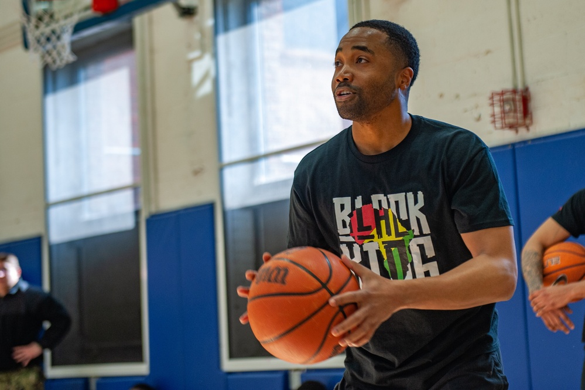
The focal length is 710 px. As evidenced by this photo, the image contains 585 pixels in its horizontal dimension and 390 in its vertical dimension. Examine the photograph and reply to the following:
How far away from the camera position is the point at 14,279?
727cm

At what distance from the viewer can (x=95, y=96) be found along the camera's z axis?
8.45 m

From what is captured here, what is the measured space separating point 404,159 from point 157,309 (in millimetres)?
5259

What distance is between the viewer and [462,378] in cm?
239

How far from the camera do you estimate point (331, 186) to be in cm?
270

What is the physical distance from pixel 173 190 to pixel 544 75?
13.4 ft

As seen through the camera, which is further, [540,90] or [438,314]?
[540,90]

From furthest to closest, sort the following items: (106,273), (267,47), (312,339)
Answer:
(106,273)
(267,47)
(312,339)

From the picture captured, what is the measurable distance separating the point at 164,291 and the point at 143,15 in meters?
3.02

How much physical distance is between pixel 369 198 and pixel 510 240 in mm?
523

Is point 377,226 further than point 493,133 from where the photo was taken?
No

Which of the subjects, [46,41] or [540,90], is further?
[46,41]

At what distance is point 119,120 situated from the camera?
815 centimetres

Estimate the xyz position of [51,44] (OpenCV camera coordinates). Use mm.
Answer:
(-2507, -1558, 7375)

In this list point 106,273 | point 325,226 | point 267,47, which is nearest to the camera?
point 325,226

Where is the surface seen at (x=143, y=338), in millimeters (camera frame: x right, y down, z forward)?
(-1565, 1510, 7469)

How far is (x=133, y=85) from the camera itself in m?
8.09

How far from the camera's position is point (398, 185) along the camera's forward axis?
8.34 ft

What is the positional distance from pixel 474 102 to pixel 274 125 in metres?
2.18

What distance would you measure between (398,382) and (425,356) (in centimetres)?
13

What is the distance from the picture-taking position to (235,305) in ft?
22.3

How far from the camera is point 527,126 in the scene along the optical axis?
4773mm

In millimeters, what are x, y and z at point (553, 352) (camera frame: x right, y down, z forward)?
(1661, 1004, 4523)
